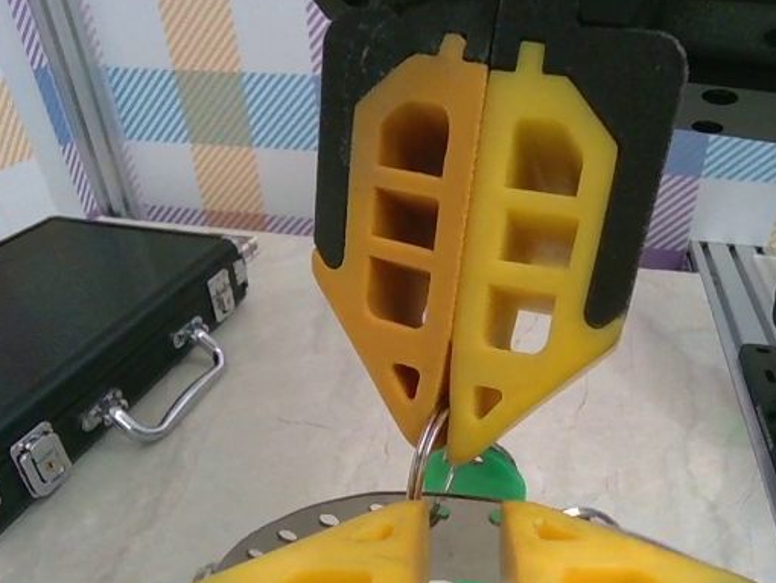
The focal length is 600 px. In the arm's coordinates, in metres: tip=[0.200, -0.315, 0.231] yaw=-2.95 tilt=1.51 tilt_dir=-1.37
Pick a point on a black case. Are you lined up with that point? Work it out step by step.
Black case: pixel (87, 300)
Where the gripper would land if it went straight down: below the image
Offset right in the image ≈ -0.277 m
Offset up in the image ≈ 0.321 m
Image right, in the arm's axes = (cos(yaw), sin(yaw)) = (cos(-2.95), sin(-2.95)) = (-0.982, -0.190)
Image up, in the arm's axes = (-sin(yaw), cos(yaw)) = (0.190, -0.982)
Move = offset right × image right + offset up × image up = -0.277 × (-0.982, -0.190) + 0.321 × (0.190, -0.982) = (0.333, -0.263) m
New position = tip + move = (0.200, -0.315) + (0.333, -0.263) = (0.533, -0.578) m
Length of the move = √(0.333² + (-0.263)²) = 0.424 m
Lined up (within 0.02 m)? 0.424 ≥ 0.02, so no
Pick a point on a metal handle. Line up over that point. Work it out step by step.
Metal handle: pixel (195, 334)
Where the gripper would land if it went straight down: below the image
Offset right in the image ≈ -0.211 m
Offset up in the image ≈ 0.336 m
Image right, in the arm's axes = (cos(yaw), sin(yaw)) = (cos(-2.95), sin(-2.95)) = (-0.982, -0.190)
Image up, in the arm's axes = (-sin(yaw), cos(yaw)) = (0.190, -0.982)
Move = offset right × image right + offset up × image up = -0.211 × (-0.982, -0.190) + 0.336 × (0.190, -0.982) = (0.271, -0.290) m
New position = tip + move = (0.200, -0.315) + (0.271, -0.290) = (0.471, -0.605) m
Length of the move = √(0.271² + (-0.290)²) = 0.397 m
Lined up before the move (within 0.02 m)? 0.397 ≥ 0.02, so no
